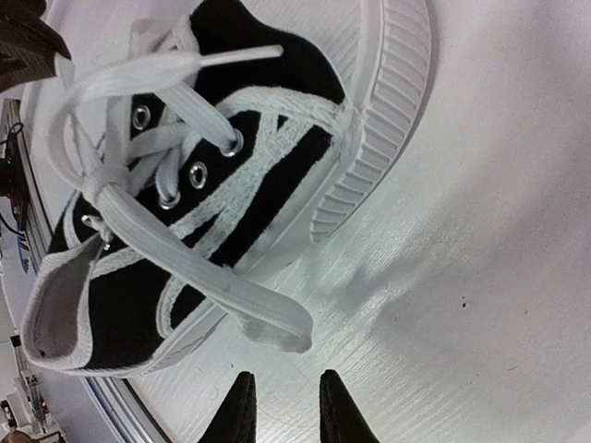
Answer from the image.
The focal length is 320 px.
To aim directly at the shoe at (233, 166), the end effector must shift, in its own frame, up.
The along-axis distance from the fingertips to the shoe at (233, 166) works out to 1.1 in.
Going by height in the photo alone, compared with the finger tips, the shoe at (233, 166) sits higher.
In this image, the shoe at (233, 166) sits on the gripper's left.
